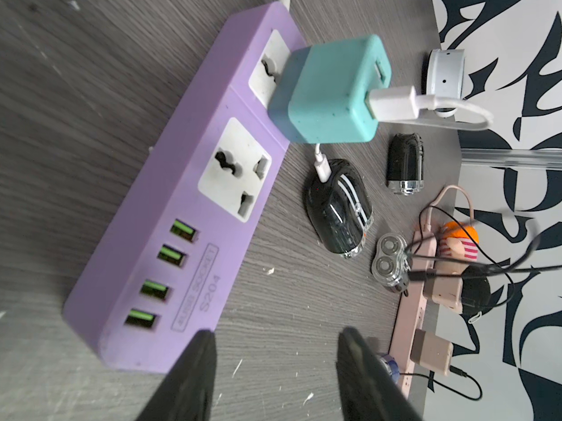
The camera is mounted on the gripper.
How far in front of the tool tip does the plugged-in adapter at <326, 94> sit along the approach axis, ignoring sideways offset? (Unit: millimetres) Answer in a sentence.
In the pointing direction, the distance still to close between the jaws and the plugged-in adapter at <326, 94> is 63mm.

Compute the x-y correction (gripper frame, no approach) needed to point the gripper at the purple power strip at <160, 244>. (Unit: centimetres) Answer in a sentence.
The sideways and vertical offset from the gripper's axis to the purple power strip at <160, 244> is 3.9cm left and 2.1cm up.

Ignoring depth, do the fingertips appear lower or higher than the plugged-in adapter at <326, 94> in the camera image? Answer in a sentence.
In the camera image, the fingertips appear lower than the plugged-in adapter at <326, 94>.

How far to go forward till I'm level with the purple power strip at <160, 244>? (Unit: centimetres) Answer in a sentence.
The along-axis distance from the fingertips to the purple power strip at <160, 244> works out to 2.2cm.

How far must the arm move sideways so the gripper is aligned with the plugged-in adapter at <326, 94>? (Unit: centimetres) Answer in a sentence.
Centering the tool tip on the plugged-in adapter at <326, 94> calls for a sideways translation of 2.3cm right.

